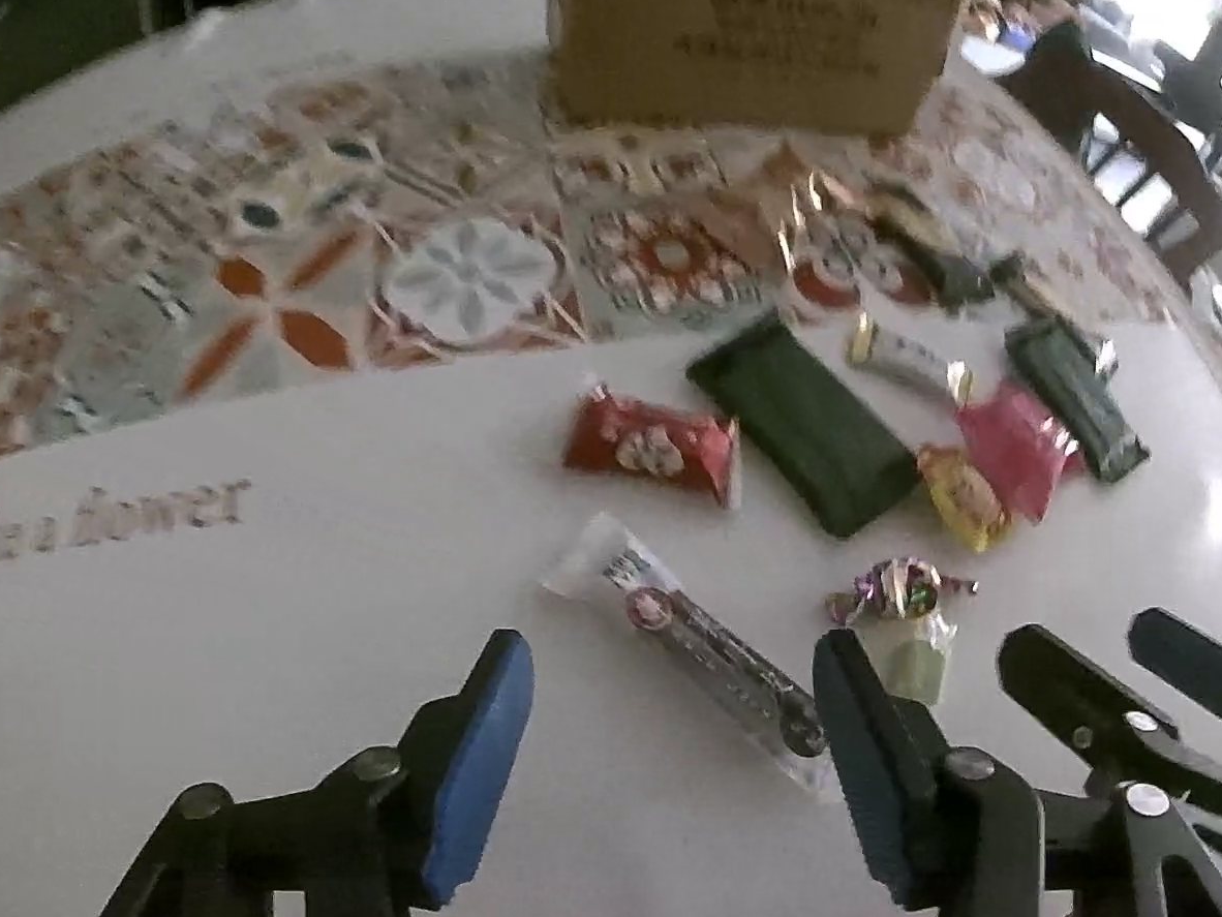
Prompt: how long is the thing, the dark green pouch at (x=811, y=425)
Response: 8.6 centimetres

